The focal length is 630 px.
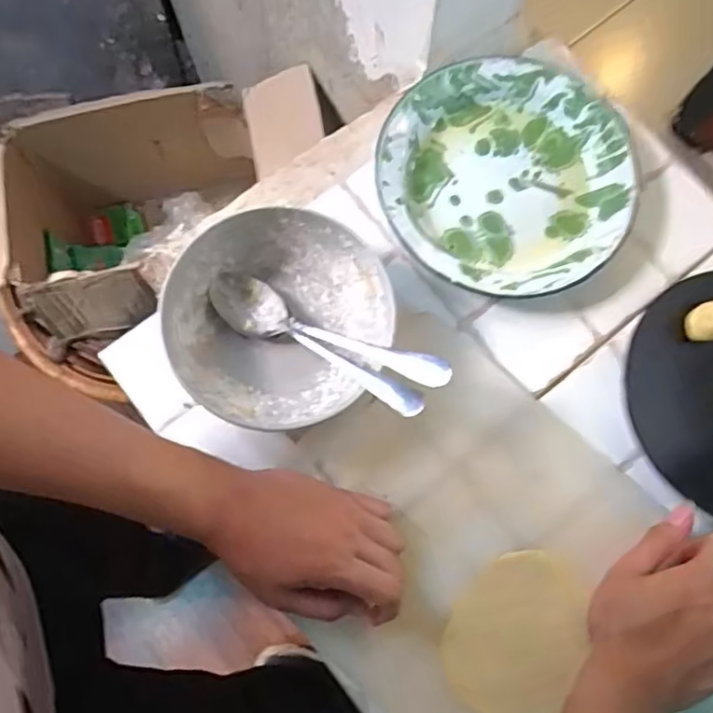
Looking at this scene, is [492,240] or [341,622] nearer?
[341,622]

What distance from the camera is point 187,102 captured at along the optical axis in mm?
840

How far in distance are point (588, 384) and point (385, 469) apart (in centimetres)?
17.8

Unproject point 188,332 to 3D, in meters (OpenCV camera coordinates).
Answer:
(-0.129, -0.018, 0.483)

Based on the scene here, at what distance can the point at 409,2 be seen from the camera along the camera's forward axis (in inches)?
21.37

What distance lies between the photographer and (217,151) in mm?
931

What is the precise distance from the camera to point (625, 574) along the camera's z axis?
0.441 metres

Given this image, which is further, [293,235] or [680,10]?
[680,10]

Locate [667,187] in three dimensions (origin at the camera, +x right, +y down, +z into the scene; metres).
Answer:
(0.270, -0.147, 0.545)

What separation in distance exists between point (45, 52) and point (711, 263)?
168.2 cm

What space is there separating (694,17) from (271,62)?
140.0 cm

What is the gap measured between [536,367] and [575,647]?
211 mm

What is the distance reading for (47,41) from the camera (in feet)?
5.290

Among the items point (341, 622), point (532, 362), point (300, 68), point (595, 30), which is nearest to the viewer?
point (341, 622)

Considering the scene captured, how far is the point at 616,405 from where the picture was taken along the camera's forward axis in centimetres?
50.4

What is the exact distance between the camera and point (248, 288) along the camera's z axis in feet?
1.641

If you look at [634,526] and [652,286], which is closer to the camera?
[634,526]

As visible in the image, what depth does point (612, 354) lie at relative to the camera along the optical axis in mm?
512

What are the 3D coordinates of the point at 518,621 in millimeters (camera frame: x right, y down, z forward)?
(119, 195, 462)

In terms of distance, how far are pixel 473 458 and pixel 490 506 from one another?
0.125 ft

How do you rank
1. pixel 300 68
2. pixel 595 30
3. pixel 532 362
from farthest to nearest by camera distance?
1. pixel 595 30
2. pixel 300 68
3. pixel 532 362

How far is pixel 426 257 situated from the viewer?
0.505 m

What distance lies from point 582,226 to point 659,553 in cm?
26.7
